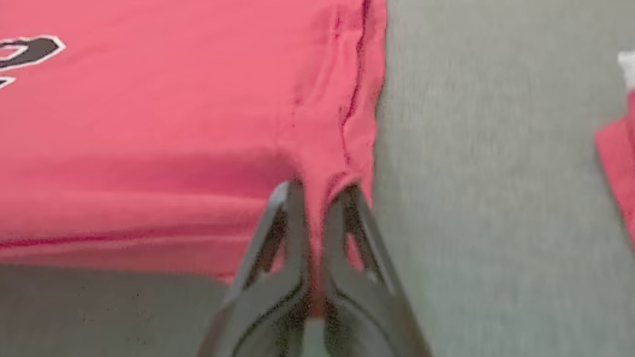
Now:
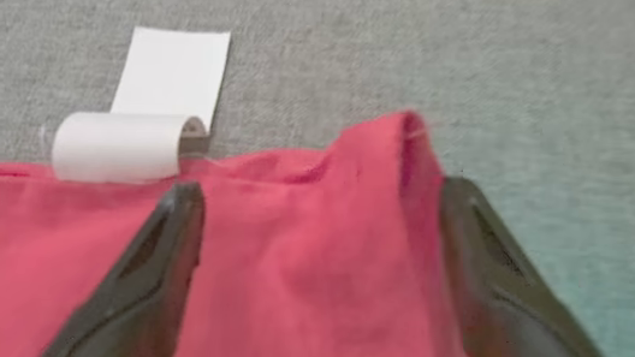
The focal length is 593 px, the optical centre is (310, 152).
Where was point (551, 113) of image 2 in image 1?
[454, 74]
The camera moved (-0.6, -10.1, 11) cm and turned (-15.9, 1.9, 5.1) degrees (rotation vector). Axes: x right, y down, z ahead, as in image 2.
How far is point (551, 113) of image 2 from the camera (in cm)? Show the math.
In image 1: (454, 74)
Lens distortion: small
With the camera's turn undone = (454, 74) rotated by (15.9, -1.9, -5.1) degrees = (429, -116)
Shift in y = -116 - 113 = -229 px
Pixels from centre = -116 - 152 = -268 px
Depth = (focal length * move down - pixels from centre * move ahead) / shift = (593 * (-10.1) - (-268) * 11) / (-229) = (-5989.3 - (-2948)) / (-229) = -3041.3 / (-229) = 13.3 cm
